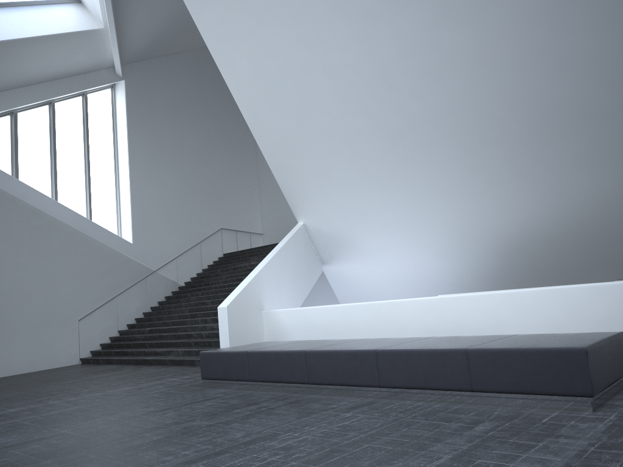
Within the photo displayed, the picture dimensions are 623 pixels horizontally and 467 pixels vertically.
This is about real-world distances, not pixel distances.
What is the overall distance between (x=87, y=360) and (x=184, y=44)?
12993 millimetres

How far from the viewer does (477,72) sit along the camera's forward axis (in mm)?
9345

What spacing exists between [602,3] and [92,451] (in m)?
8.32

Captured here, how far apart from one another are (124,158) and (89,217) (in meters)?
2.57

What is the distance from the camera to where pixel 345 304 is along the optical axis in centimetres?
1149

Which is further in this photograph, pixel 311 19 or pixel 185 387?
pixel 311 19

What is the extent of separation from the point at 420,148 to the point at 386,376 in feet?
21.7

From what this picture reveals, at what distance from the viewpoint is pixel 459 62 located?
9.39 m

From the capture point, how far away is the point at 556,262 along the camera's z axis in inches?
484

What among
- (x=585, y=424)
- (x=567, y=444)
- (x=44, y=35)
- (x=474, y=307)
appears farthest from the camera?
(x=44, y=35)

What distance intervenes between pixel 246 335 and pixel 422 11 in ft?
24.9

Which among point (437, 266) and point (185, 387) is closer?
point (185, 387)

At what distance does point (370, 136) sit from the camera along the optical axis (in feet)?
39.9

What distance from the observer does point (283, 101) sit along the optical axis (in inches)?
504

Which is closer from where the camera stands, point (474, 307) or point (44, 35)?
point (474, 307)

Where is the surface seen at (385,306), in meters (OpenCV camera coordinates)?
(1.48, 1.47, 10.79)

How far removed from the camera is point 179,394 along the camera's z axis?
8075 mm

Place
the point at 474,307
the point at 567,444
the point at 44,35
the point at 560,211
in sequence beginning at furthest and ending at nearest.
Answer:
the point at 44,35 → the point at 560,211 → the point at 474,307 → the point at 567,444

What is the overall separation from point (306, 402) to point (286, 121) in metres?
8.42

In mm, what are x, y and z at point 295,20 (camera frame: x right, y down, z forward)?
(-317, -4175, 10594)

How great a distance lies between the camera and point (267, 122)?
1382cm

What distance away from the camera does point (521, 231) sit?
12040 mm

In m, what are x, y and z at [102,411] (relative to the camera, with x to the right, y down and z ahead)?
(-2.78, 2.36, 7.17)
